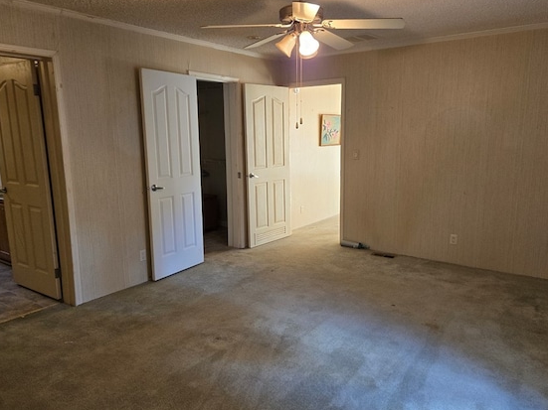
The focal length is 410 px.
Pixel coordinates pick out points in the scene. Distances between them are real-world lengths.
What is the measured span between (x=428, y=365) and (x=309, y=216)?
13.8 ft

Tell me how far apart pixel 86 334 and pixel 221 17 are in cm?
276

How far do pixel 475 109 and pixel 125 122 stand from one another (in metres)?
3.51

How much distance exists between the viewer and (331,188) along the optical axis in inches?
282

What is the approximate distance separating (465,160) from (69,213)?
12.9ft

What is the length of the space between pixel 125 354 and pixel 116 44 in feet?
8.77

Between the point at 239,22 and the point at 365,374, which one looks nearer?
the point at 365,374

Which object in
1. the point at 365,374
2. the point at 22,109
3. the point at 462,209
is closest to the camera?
the point at 365,374

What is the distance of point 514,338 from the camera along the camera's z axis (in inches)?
114

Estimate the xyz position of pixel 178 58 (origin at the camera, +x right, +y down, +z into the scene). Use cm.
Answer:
(-99, -152, 434)

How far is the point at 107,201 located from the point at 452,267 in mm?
3604

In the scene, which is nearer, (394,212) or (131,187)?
(131,187)

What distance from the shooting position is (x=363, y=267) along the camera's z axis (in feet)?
14.8

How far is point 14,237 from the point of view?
4.04 meters

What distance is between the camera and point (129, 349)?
286 centimetres

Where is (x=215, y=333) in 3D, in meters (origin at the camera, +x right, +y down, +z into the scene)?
(-0.43, 0.95, 3.07)

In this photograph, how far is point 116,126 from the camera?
3.83m

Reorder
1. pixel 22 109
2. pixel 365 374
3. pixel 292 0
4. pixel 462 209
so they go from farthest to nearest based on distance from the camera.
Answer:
pixel 462 209
pixel 22 109
pixel 292 0
pixel 365 374

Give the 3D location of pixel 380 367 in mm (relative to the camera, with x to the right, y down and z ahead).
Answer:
(668, 1024, 2575)

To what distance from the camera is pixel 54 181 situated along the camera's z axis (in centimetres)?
356

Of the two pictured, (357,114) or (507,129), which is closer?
(507,129)

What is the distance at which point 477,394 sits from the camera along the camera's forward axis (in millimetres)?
2289

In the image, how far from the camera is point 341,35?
161 inches
